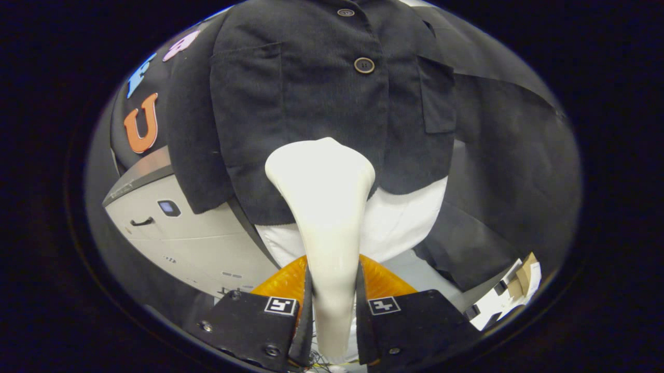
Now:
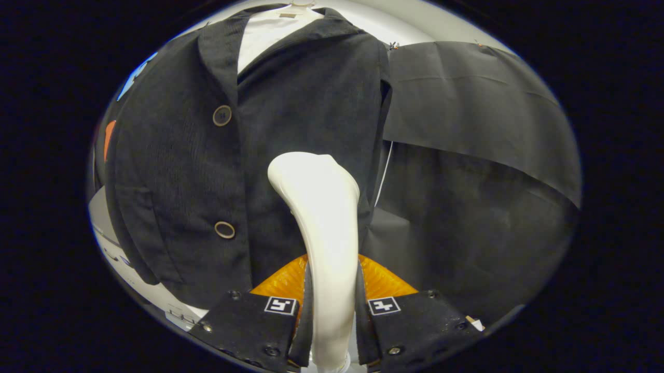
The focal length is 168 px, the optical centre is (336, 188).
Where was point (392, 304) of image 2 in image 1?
on the gripper
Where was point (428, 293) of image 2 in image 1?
on the gripper
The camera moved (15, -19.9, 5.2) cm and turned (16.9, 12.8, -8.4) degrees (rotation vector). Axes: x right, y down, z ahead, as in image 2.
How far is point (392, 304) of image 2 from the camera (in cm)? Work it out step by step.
Same point in image 1: it moves with the camera, so can't triangulate
Depth by eye ~ 5.9 cm
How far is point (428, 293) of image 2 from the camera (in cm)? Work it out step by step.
Same point in image 1: it moves with the camera, so can't triangulate
Depth by eye ~ 6.2 cm
